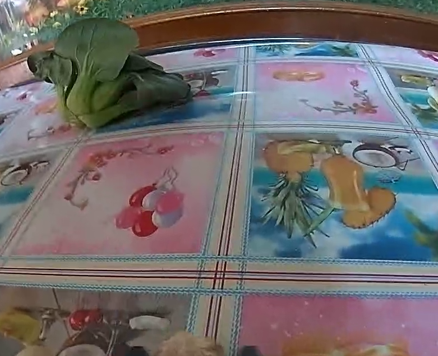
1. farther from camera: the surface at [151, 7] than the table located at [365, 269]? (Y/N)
Y
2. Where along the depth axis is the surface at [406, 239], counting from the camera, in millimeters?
The surface at [406, 239] is at a depth of 158mm.
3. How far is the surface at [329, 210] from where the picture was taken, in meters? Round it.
The surface at [329, 210] lies at roughly 0.18m from the camera.
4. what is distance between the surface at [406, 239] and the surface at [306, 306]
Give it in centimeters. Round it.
Between the surface at [406, 239] and the surface at [306, 306], the distance is 7cm.
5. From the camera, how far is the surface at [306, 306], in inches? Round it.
Relative to the camera, the surface at [306, 306] sits at a depth of 5in.
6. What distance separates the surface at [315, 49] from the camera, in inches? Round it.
In camera coordinates, the surface at [315, 49] has a depth of 15in.
